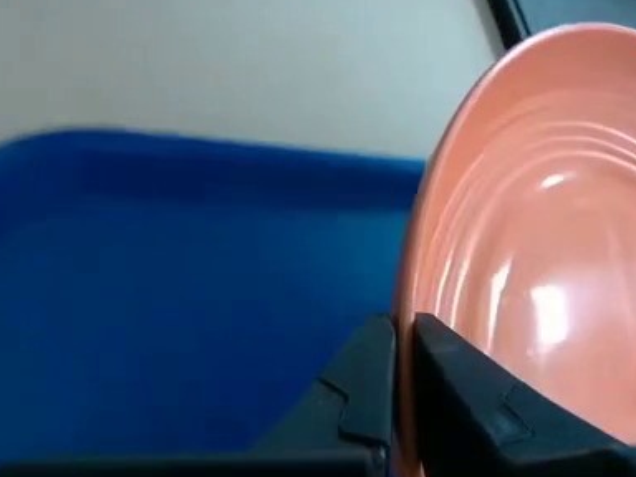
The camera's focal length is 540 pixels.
Compute the depth of point (284, 60) in camera coordinates.
[1] 31.2 centimeters
[2] 60.4 centimeters
[1]
How far off is point (610, 163) from whoever took this picture?
[1] 16.3 centimeters
[2] 6.9 centimeters
[3] 10.6 centimeters
[4] 25.1 centimeters
[1]
What is the depth value of point (575, 110)?
[1] 35.3 centimeters
[2] 23.4 centimeters
[3] 10.3 centimeters
[4] 15.6 centimeters
[4]
Compared to point (558, 353), how much farther from the lens is point (626, 201)?
[1] 3.5 centimeters
[2] 2.2 centimeters
[2]
Which would the camera see as farther away: point (290, 388) or point (545, 202)?
[1] point (290, 388)
[2] point (545, 202)
[1]
Between point (290, 388) and point (626, 201), what's the distance?
[1] 2.6 centimeters
[2] 14.8 centimeters
[3] 4.6 centimeters
[4] 8.2 centimeters
[2]
